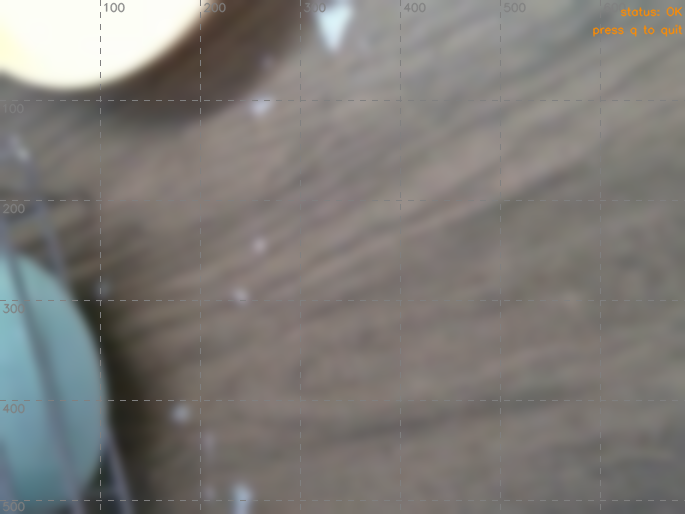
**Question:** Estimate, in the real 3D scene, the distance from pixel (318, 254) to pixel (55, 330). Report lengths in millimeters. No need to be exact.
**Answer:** Straight line: 108 mm.

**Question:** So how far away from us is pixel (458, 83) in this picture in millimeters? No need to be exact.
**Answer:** About 257 mm from the camera.

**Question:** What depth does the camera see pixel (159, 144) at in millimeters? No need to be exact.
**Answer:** That's 322 mm.

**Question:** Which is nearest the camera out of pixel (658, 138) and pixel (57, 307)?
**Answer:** Pixel (658, 138), it seems.

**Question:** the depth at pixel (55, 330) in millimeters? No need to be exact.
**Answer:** 302 mm from the camera.

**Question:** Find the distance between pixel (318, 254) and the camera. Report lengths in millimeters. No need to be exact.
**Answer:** About 290 mm.

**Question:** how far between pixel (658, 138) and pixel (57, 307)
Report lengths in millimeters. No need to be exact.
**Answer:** It's about 229 mm.

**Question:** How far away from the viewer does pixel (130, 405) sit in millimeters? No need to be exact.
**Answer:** 347 mm or so.

